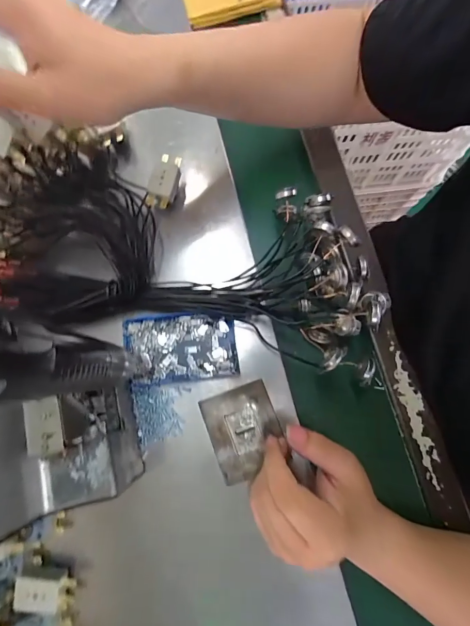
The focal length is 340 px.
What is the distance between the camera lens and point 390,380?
1.185ft

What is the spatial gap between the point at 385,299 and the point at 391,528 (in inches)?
7.85

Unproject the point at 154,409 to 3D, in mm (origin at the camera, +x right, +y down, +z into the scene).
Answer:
(-81, 97, 337)

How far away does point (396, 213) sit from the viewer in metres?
1.10

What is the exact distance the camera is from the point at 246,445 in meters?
0.31

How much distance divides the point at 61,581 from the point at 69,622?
0.04 m

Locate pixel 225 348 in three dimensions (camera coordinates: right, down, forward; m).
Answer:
(-0.009, 0.036, 0.343)

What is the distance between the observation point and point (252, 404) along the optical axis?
12.22 inches

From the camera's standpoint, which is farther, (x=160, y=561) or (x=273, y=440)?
(x=160, y=561)

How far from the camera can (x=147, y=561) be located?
1.583 ft

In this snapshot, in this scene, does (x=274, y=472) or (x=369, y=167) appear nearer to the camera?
(x=274, y=472)

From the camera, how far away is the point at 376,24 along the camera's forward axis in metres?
0.28

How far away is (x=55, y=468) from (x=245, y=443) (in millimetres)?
158

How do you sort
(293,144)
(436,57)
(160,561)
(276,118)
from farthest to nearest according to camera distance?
(160,561)
(293,144)
(276,118)
(436,57)

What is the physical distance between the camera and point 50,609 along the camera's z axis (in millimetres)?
292

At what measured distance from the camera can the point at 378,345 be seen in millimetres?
368

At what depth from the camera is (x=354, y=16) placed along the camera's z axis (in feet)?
1.00

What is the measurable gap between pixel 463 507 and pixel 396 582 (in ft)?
0.37

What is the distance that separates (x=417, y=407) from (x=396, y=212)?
2.997ft

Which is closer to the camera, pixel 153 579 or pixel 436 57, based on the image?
pixel 436 57

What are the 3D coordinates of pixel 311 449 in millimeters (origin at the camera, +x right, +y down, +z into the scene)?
(57, 101, 249)

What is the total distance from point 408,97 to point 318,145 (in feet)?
0.46

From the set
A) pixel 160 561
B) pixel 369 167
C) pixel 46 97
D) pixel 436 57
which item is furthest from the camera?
pixel 369 167
